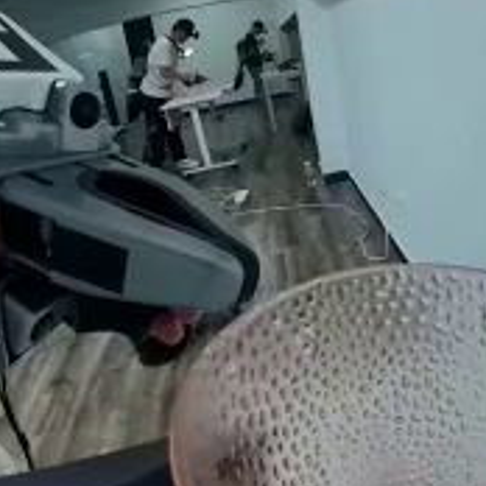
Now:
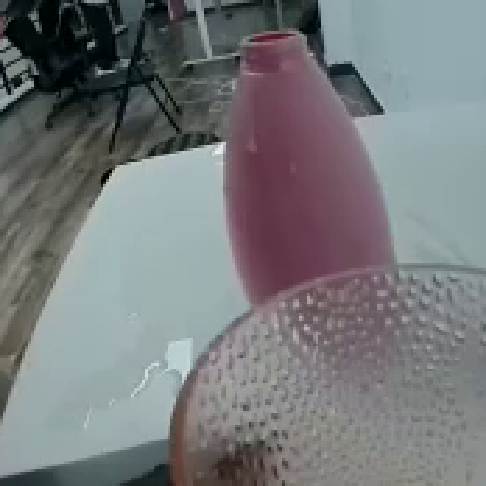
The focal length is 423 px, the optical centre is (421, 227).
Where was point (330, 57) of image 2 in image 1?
[326, 165]
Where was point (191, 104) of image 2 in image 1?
hidden
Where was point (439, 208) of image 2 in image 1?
hidden
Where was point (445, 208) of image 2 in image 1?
hidden
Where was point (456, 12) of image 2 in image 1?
[450, 158]
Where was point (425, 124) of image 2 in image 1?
hidden
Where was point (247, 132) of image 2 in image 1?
out of view
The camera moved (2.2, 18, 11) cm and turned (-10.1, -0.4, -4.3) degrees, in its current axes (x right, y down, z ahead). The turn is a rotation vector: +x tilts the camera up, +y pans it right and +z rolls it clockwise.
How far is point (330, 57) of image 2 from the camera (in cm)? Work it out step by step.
Match in image 1: (326, 165)
Lens distortion: too large to triangulate
Depth by eye: about 331.1 cm
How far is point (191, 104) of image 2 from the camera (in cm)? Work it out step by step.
Match in image 1: hidden, so can't triangulate
Depth by eye: about 294.0 cm
